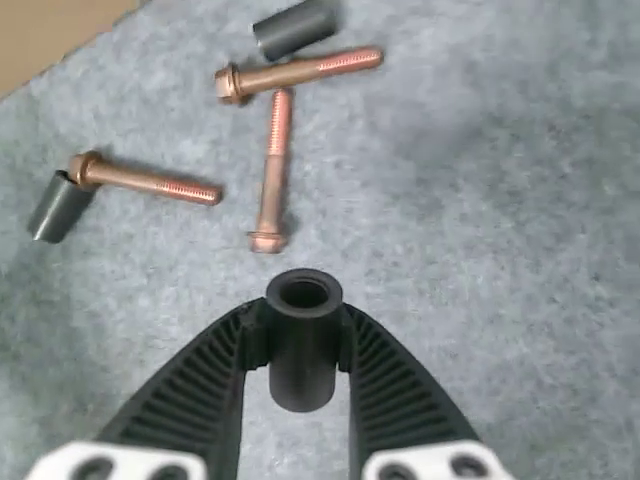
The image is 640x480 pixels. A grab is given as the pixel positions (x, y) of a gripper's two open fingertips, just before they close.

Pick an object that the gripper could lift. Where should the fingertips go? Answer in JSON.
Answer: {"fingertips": [[96, 139], [121, 208]]}

